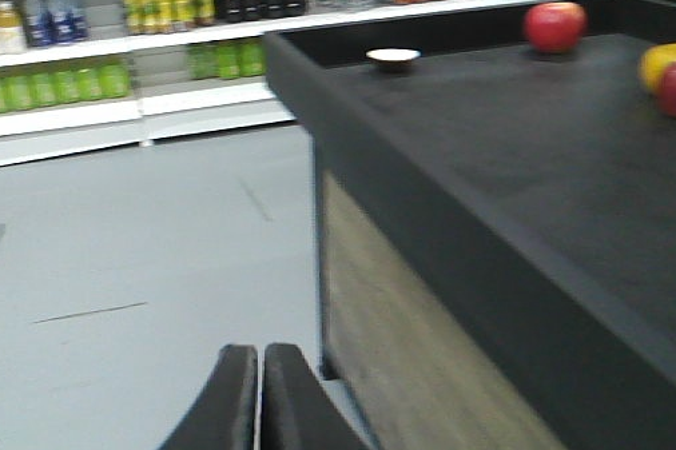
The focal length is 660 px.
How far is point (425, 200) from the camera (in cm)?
65.5
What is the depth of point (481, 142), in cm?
87.3
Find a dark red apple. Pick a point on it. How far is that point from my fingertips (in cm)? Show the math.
Where the fingertips would meet: pixel (258, 392), depth ≈ 12.0 cm
Dark red apple: pixel (672, 98), depth ≈ 88.6 cm
Forward = object depth − fingertip depth = 88.6 − 12.0 = 76.6 cm
Right of the fingertips ≈ 55.2 cm
Down from the fingertips ≈ -20.4 cm
Straight-line distance = √(forward² + right² + down²) = √(76.6² + 55.2² + (-20.4)²) = 96.6 cm
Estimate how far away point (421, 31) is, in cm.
123.8
